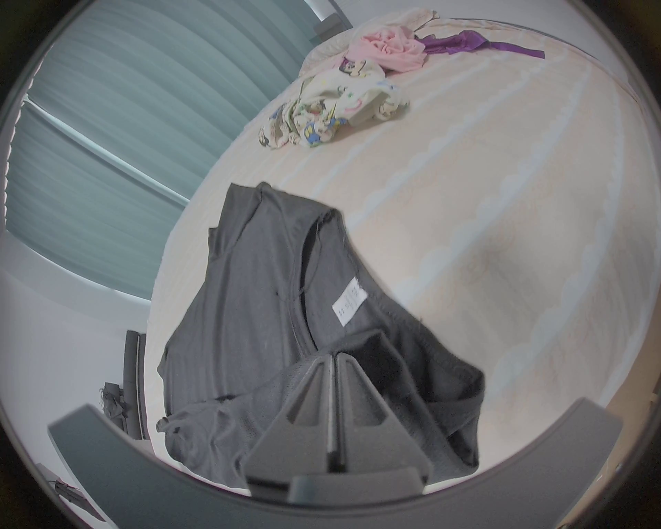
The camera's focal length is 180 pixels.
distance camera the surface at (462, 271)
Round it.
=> 10cm
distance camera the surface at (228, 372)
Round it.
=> 18cm
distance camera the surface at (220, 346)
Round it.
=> 20cm
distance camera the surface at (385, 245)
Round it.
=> 13cm
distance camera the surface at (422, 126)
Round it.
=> 15cm
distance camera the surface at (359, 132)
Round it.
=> 20cm
